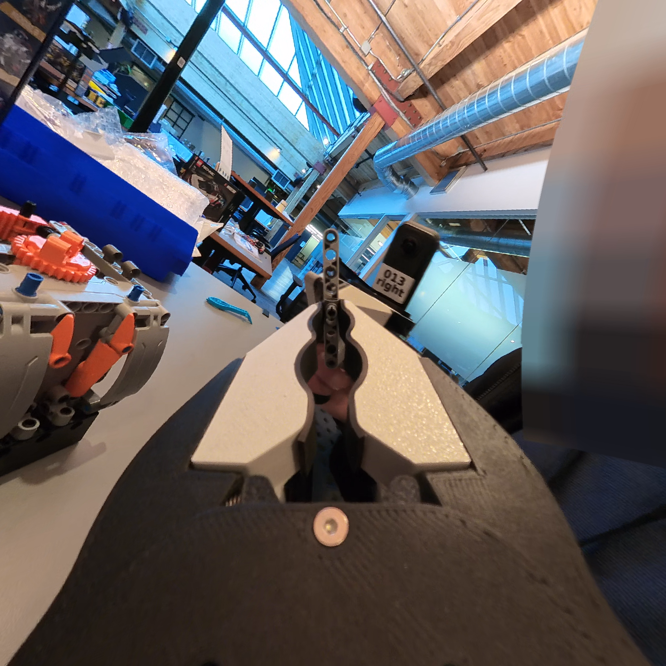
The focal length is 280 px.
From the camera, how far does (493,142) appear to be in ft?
11.310

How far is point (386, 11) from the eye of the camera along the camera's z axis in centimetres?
305.2

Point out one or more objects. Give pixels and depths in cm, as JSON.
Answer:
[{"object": "thin grey perforated beam", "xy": [331, 274], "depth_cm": 13.3}]

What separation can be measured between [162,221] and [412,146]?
363.6 centimetres

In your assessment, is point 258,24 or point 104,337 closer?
point 104,337

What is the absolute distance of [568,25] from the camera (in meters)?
2.090

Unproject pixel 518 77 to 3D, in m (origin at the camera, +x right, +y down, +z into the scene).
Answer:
(1.218, -1.677, 1.832)

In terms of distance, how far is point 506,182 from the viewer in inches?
114.23

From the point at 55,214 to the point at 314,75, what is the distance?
5.786 m

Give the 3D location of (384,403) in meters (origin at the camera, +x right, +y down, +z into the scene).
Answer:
(0.014, 0.020, 0.078)

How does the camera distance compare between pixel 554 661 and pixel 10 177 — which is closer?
pixel 554 661

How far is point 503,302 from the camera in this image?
2361mm

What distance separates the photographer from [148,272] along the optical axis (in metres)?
0.419

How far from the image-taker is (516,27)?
2.326 m

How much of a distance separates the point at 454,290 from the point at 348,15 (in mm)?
3417

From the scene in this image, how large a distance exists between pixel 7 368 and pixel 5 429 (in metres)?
0.033

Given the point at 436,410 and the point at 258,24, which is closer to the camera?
the point at 436,410

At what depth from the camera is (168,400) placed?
250 mm
